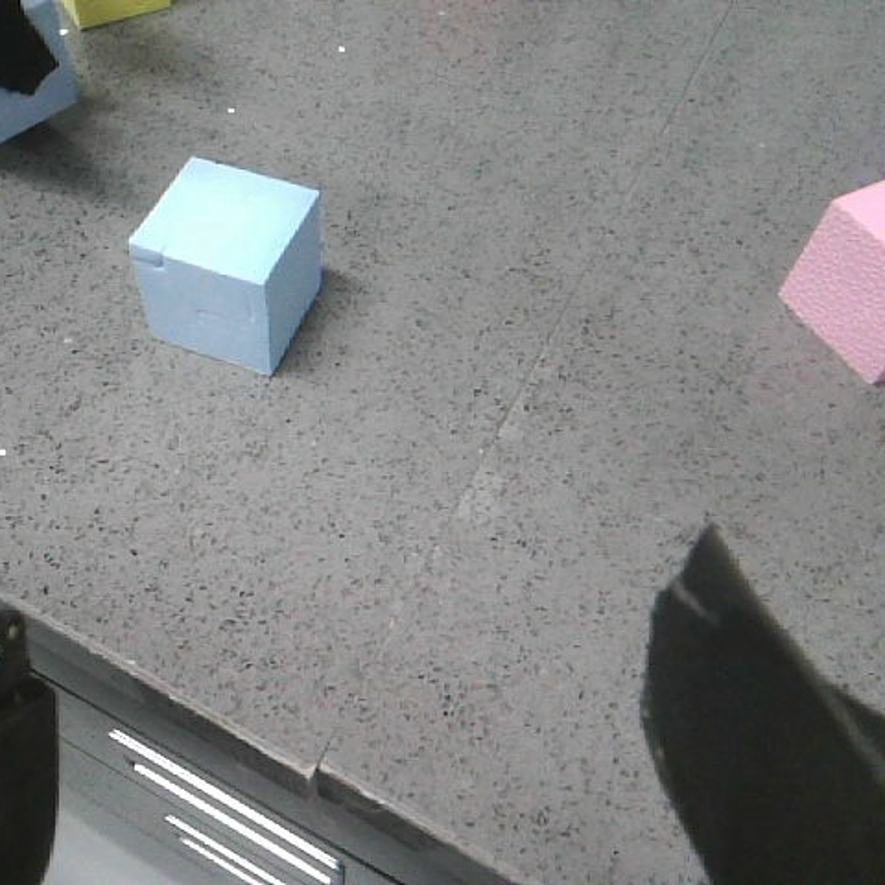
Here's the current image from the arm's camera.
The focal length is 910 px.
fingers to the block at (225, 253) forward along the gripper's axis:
0.27m.
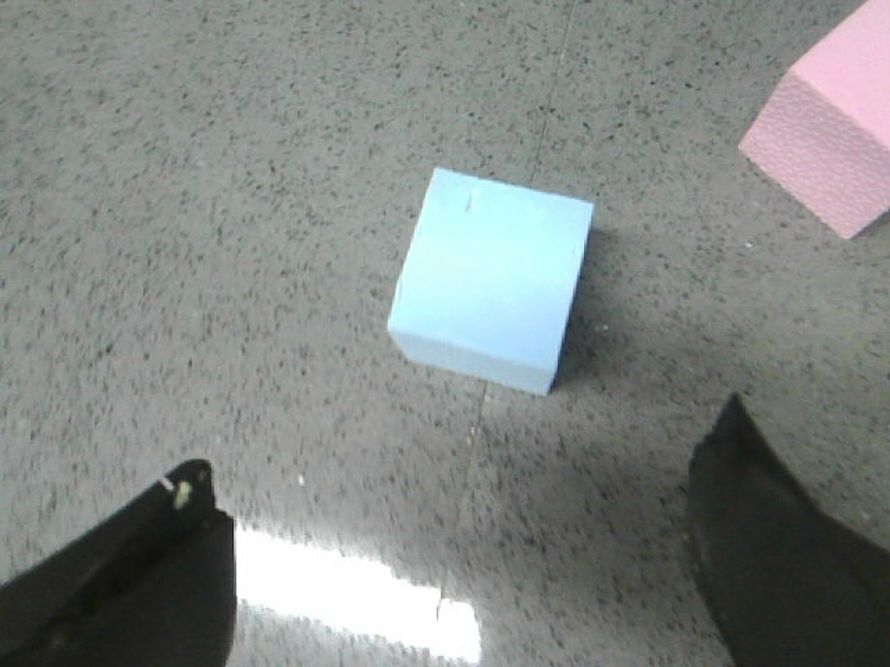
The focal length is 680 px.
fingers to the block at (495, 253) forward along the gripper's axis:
0.13m.
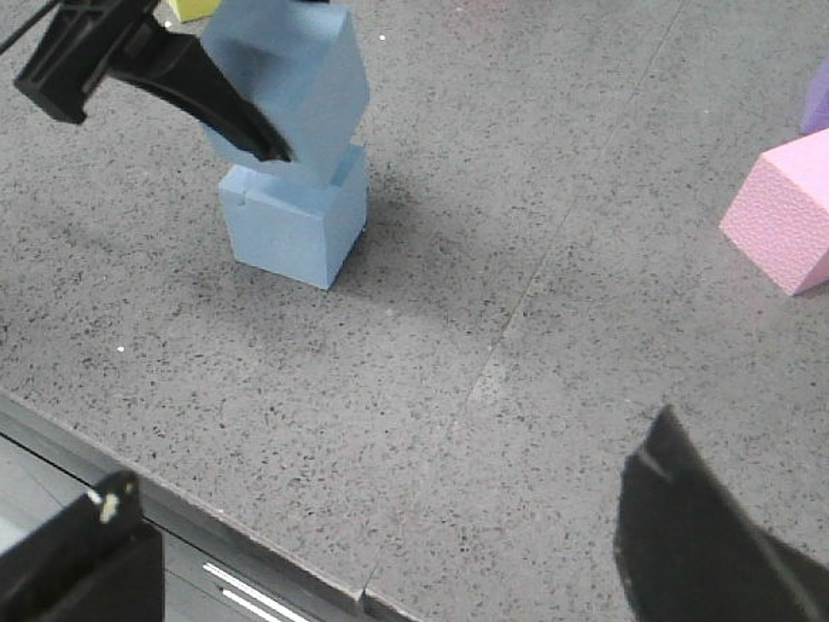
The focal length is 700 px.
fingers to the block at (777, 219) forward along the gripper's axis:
0.29m.
